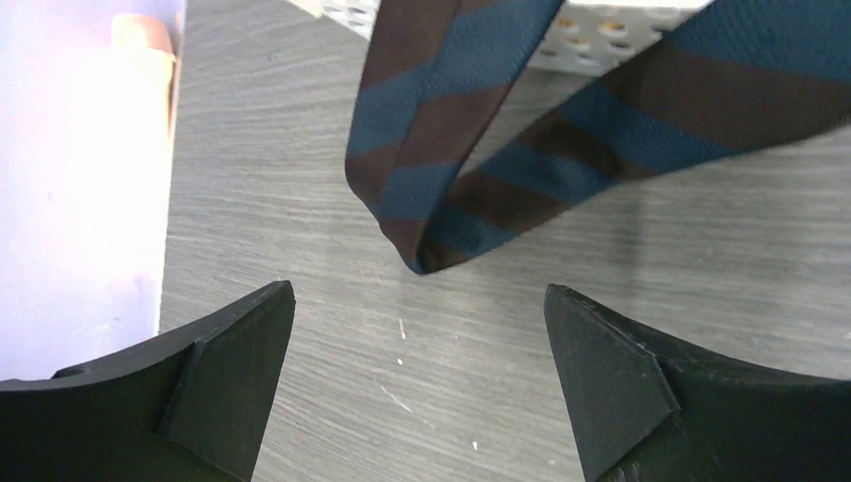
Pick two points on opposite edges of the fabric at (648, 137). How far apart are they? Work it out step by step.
True span ≈ 12.8 cm
Opposite edges: (350, 137), (809, 137)
Span in pixels = 809 − 350 = 459 px
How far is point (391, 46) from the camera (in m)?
0.130
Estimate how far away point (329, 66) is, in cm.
26.5
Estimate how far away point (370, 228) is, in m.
0.244
